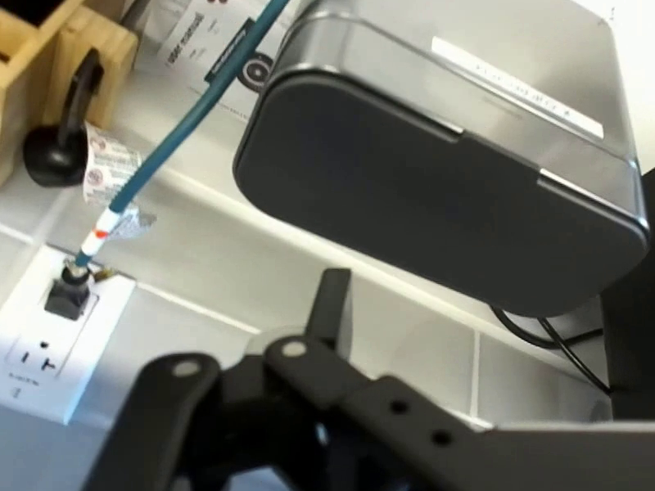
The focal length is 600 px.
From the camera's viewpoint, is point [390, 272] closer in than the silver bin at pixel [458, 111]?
no
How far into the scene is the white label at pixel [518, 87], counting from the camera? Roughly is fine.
340 mm
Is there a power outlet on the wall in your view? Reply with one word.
Yes
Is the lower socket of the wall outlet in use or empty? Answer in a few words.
It's empty
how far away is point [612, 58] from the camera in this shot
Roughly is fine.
428 mm
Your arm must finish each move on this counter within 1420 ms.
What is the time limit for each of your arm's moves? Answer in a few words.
1420 ms
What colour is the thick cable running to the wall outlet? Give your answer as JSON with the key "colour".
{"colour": "teal"}
